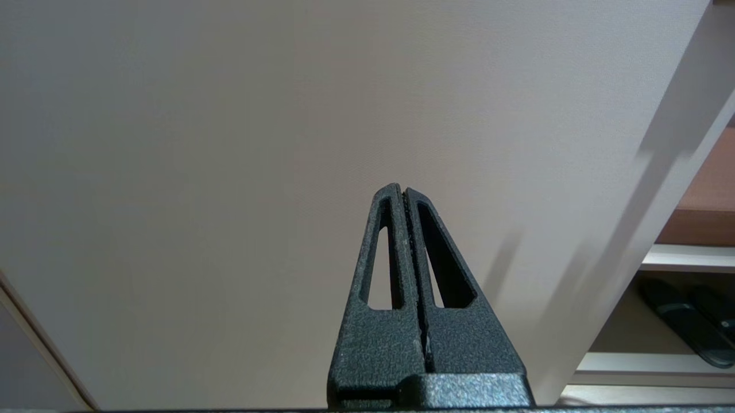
Along the viewing direction, how far away is the spot at pixel column 556, row 152 in millimetres? No need to be exact.
Answer:
Roughly 451 mm
Compute the depth of the spot at pixel column 66, row 174 in camera coordinates. (Unit: millimetres) No need to be exact.
Answer:
Roughly 442 mm
How far is the spot at pixel column 293, row 194 from where the picture was taken in millimetres? No need to be exact.
Answer:
Roughly 468 mm
How far apart are the spot at pixel column 293, row 194 and the spot at pixel column 578, row 334 in real space, point to point in millimetres? No need to be exact.
Answer:
Roughly 551 mm
Range to the spot at pixel column 581, row 387 in millimetres? No need to be exact.
Answer:
Roughly 900 mm
Depth reading at the spot at pixel column 184, row 110 in millimetres? No need to be exact.
Answer:
Roughly 405 mm
In this picture, how far from the camera is the spot at pixel column 578, row 334 in millimetres? No need to be exact.
Answer:
Roughly 649 mm
